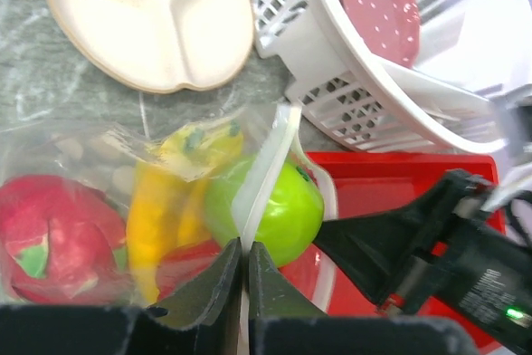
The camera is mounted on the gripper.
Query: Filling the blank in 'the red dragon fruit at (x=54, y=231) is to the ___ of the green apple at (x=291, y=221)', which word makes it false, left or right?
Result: right
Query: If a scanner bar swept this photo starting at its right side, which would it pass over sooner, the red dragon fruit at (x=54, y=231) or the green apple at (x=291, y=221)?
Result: the green apple
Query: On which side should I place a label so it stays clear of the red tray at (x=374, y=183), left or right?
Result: left
